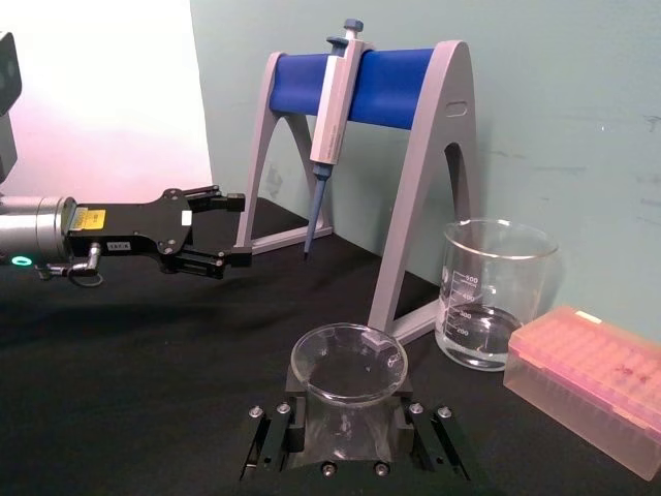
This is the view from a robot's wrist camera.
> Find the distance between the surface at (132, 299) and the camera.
Close to 479 mm.
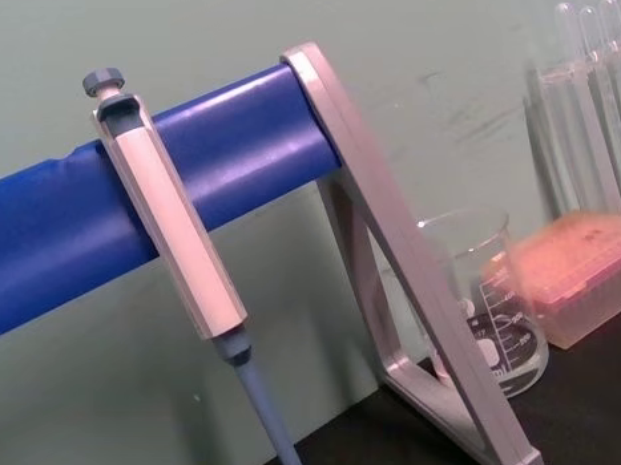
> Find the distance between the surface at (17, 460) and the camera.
Close to 422 mm.
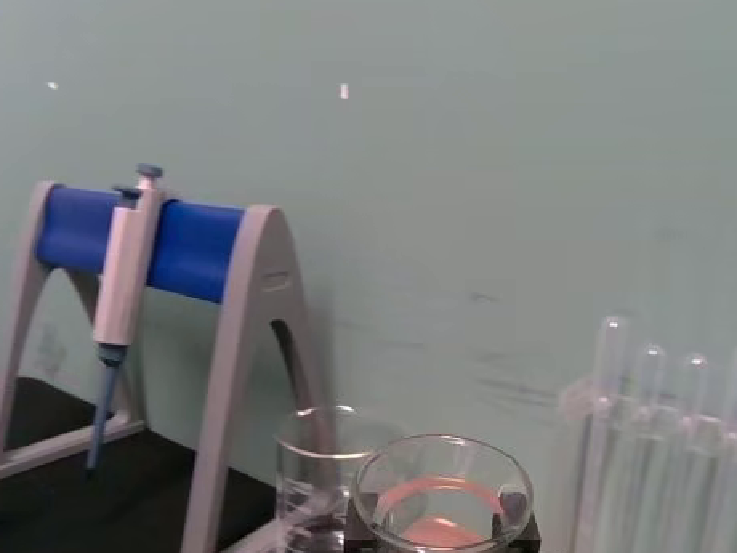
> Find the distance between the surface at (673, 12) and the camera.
Close to 346 mm.
